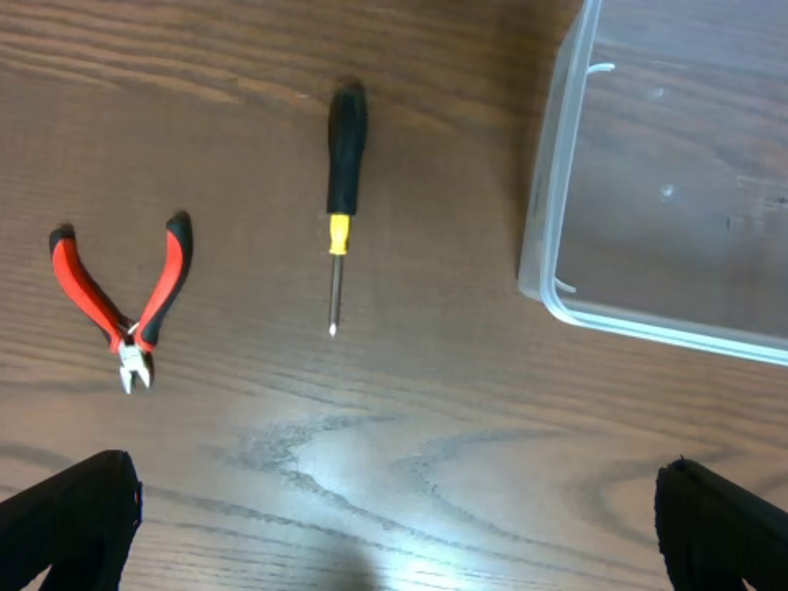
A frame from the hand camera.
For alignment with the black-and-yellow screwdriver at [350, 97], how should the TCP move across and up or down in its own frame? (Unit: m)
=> Left by 0.030 m, then up by 0.038 m
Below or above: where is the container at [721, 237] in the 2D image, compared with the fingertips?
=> Above
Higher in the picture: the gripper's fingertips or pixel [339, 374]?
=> Pixel [339, 374]
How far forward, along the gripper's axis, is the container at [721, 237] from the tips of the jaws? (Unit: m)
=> Approximately 0.251 m
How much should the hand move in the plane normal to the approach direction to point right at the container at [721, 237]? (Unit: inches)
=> Right by 8.1 in, then down by 1.7 in
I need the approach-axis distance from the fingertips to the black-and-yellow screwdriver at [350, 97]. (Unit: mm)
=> Approximately 277 mm
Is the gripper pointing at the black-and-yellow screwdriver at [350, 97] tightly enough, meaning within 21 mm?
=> Nope
